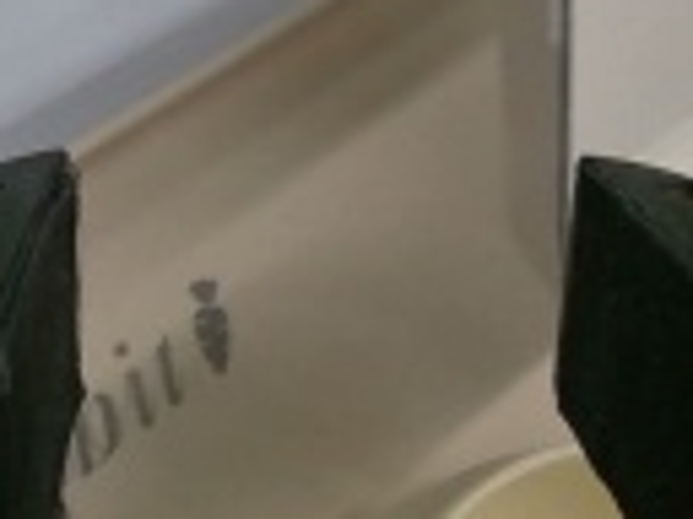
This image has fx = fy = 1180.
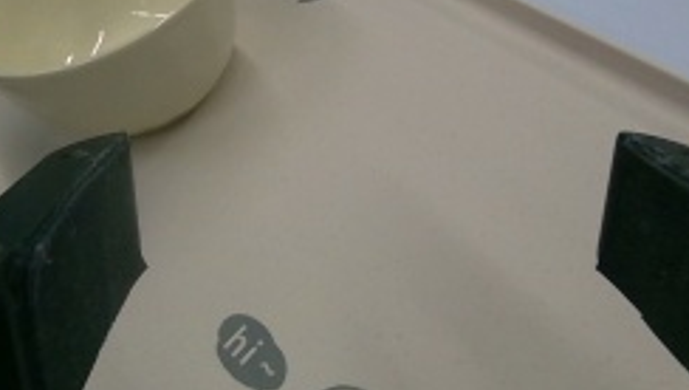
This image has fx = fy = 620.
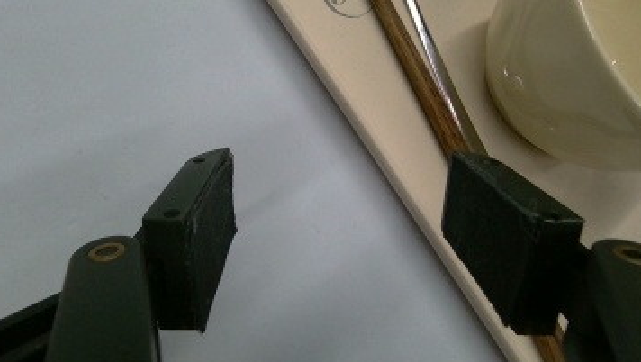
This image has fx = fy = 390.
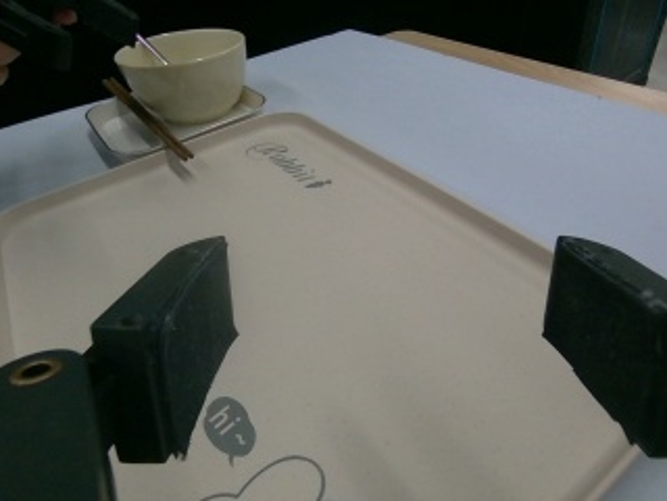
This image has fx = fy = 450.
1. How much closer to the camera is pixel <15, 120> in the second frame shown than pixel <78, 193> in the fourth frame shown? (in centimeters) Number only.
5.7
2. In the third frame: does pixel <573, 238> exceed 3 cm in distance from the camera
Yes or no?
Yes.
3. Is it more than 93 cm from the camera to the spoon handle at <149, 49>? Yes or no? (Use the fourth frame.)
No.
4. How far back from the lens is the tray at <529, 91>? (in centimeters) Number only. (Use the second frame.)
25.1
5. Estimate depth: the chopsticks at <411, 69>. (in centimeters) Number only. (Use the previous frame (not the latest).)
17.7
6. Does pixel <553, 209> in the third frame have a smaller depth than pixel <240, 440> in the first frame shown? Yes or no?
Yes.
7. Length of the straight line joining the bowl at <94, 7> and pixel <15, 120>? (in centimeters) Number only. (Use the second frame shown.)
7.1
